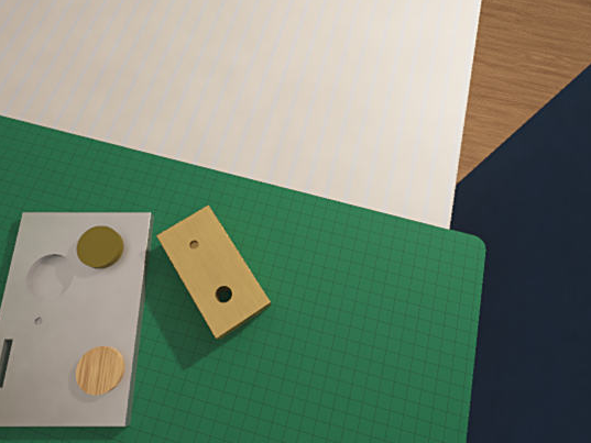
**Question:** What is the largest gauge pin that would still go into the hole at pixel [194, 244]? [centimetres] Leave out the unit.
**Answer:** 0.9

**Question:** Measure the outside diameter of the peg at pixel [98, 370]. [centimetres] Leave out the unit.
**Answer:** 4.3

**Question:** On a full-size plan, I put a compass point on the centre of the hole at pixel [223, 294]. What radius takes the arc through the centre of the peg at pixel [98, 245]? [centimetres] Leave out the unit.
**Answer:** 14.3

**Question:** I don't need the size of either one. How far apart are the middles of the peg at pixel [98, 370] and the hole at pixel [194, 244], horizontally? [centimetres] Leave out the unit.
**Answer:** 14.7

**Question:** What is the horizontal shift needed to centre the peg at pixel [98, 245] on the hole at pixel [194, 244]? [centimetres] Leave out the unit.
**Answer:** 10.1

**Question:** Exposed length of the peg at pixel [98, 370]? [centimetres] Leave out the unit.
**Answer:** 0.7

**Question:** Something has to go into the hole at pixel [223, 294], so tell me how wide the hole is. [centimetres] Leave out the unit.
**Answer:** 1.7

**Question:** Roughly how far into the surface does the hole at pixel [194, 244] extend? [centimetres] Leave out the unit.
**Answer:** 0.7

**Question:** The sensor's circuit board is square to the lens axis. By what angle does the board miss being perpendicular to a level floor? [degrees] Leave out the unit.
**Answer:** 71

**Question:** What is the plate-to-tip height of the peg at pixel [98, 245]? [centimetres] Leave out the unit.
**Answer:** 1.0

